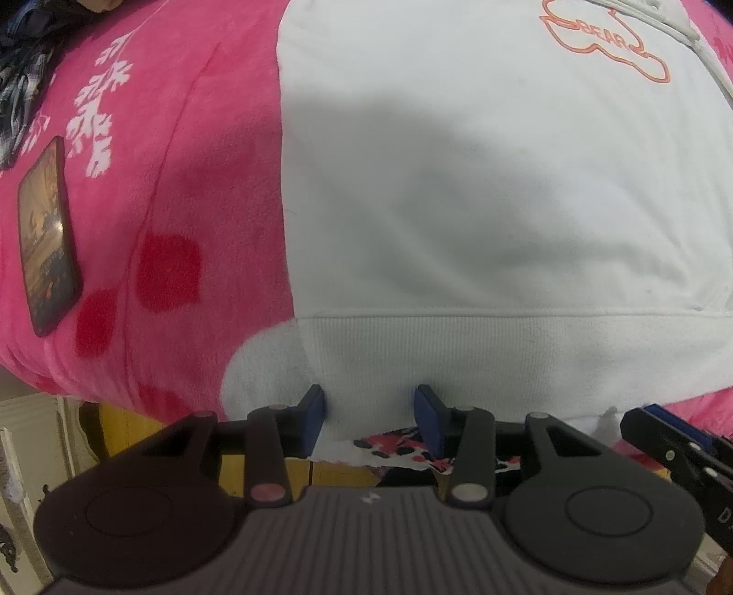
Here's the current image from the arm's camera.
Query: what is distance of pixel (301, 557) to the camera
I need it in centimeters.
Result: About 4.6 cm from the camera.
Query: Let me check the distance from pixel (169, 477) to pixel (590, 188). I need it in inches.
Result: About 8.7 in apart.
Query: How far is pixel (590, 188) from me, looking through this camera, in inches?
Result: 6.1 in from the camera.
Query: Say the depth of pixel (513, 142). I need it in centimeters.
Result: It's roughly 15.6 cm from the lens.
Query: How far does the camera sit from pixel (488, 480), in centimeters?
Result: 6.6 cm, roughly.
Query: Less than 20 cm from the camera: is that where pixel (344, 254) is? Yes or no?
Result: Yes
